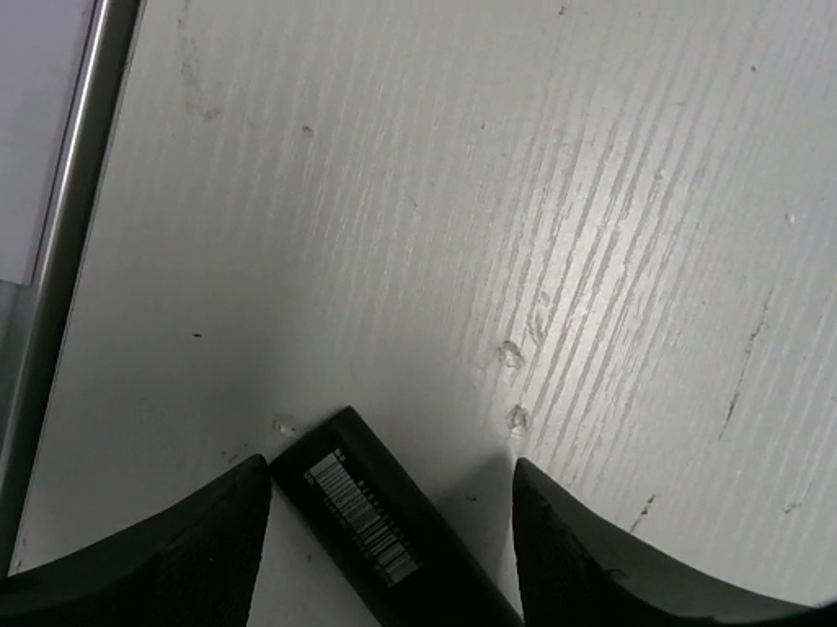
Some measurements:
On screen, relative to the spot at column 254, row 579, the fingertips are higher.
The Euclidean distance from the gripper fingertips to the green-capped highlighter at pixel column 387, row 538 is 0.7 inches.
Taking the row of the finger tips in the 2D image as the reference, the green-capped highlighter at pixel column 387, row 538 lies below it.
